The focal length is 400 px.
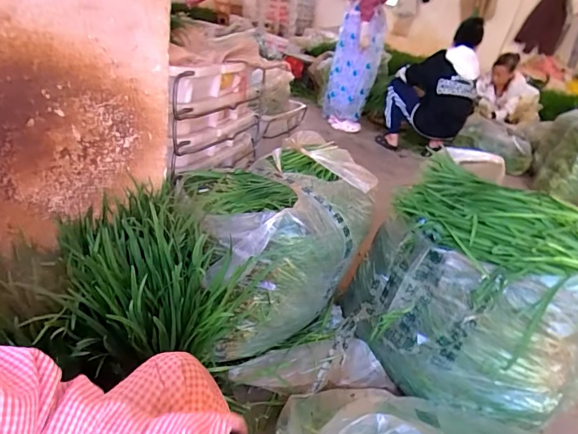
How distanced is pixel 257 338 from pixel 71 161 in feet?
1.714

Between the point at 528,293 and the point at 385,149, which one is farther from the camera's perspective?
the point at 385,149

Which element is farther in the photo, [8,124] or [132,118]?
[132,118]

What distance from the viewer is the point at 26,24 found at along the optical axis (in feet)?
1.629

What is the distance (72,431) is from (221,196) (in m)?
0.605

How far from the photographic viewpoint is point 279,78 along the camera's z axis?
67.92 inches

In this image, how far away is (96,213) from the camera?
27.28 inches

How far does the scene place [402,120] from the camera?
2523 millimetres

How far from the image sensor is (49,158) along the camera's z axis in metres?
0.580

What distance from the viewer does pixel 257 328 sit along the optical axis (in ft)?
2.857

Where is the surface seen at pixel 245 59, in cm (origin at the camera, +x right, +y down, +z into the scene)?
(-11.4, -40.7, 106.8)

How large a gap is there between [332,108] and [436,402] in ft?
6.864

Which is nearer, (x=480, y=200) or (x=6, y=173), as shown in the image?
(x=6, y=173)

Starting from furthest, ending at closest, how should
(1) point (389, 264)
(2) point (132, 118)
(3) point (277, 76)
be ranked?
(3) point (277, 76), (1) point (389, 264), (2) point (132, 118)

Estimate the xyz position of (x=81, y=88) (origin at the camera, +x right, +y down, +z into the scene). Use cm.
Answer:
(-30.9, -18.9, 59.6)

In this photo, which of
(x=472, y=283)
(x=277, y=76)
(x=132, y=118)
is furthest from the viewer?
(x=277, y=76)

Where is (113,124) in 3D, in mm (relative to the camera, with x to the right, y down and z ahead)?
(-293, -153, 667)

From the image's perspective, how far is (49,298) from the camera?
56.5 centimetres

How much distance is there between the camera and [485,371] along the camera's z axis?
80.3 centimetres

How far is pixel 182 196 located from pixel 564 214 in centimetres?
75.5

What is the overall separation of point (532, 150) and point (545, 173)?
0.299m

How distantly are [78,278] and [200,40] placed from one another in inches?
32.17

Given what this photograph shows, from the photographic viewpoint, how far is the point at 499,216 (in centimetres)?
81.3
